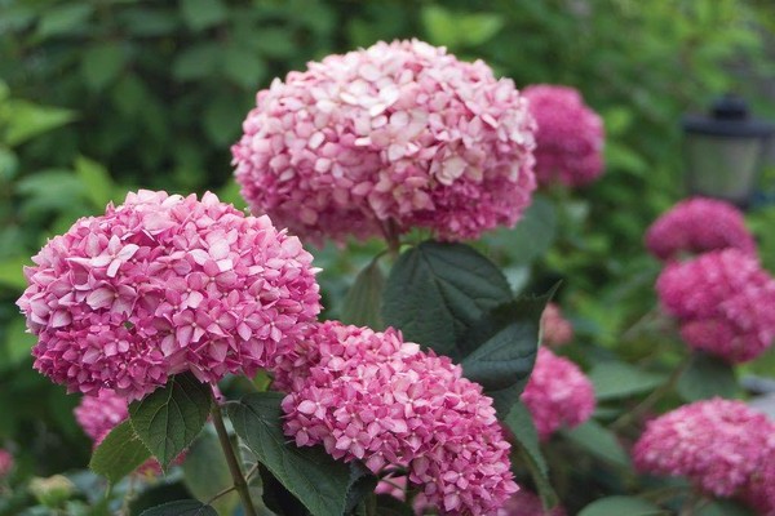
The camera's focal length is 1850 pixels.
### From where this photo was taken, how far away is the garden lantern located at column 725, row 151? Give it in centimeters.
301.8 centimeters from the camera.

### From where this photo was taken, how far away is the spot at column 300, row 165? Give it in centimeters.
145.0 centimeters from the camera.

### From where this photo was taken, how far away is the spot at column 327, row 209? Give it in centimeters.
149.6 centimeters from the camera.

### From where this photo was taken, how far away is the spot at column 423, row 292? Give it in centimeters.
149.6 centimeters from the camera.

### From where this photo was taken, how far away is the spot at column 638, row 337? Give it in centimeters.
232.9 centimeters from the camera.

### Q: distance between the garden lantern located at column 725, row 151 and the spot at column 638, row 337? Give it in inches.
I'd say 30.6 inches.

